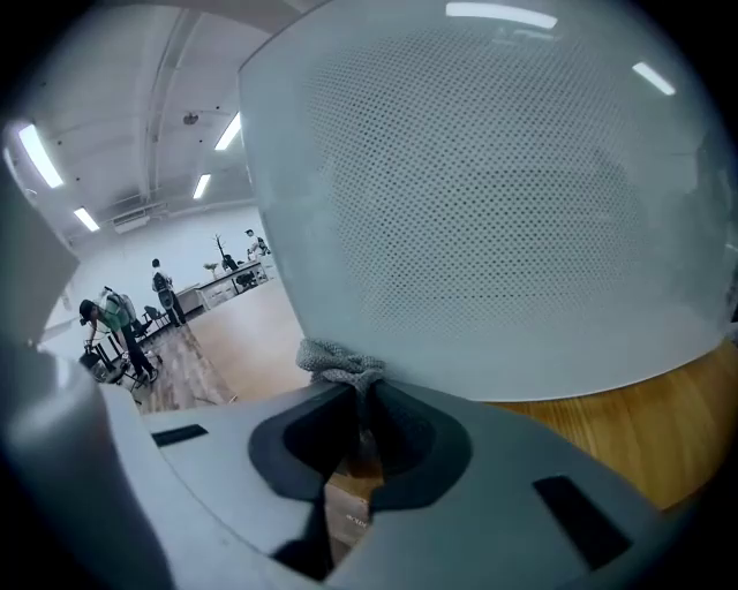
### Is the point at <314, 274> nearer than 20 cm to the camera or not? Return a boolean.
true

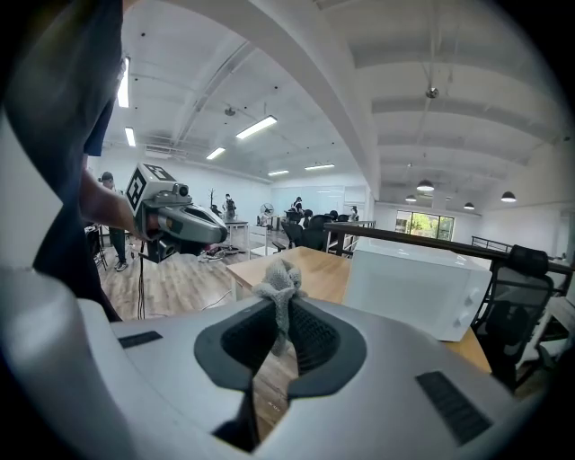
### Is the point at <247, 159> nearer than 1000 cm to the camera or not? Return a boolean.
true

